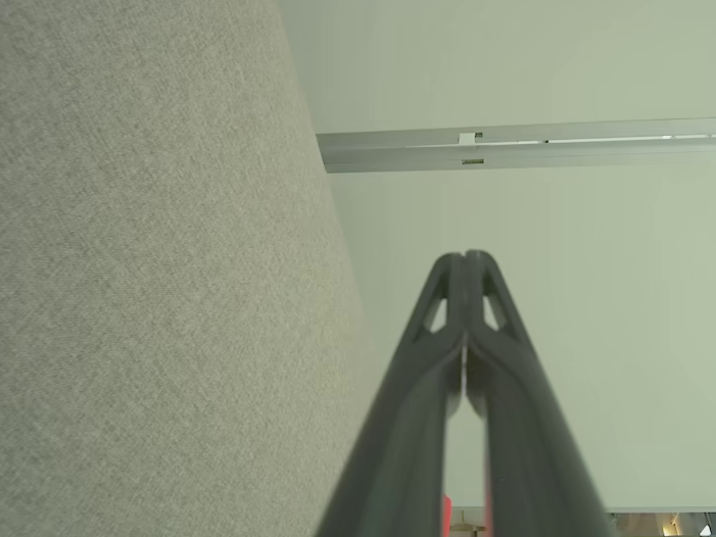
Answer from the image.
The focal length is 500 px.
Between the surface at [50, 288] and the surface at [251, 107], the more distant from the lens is the surface at [251, 107].
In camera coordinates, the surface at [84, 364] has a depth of 19.3 cm.
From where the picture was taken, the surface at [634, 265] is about 70.4 cm away.
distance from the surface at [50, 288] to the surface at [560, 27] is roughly 55.8 cm
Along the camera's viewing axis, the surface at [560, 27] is 52.8 cm out.
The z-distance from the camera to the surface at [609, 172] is 63.0 cm.
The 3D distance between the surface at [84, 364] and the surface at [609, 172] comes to 63.9 cm.
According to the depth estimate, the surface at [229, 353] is 27.9 cm from the camera.
